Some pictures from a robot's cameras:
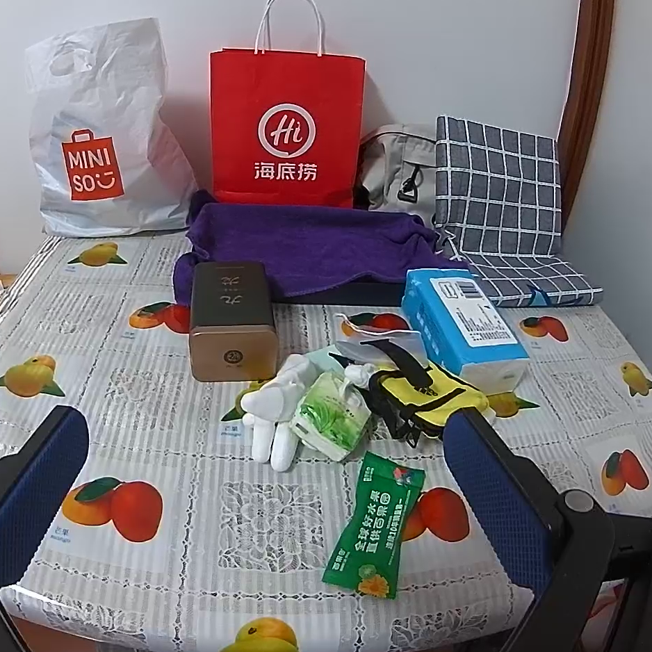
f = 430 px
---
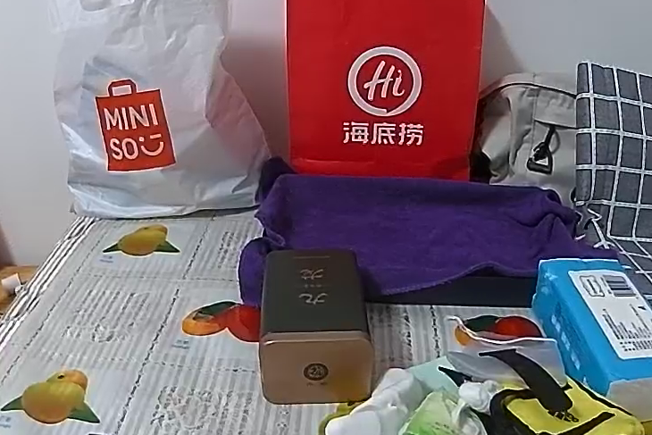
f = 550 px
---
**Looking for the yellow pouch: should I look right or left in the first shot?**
Right.

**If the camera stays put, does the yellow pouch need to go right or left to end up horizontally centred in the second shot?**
Left.

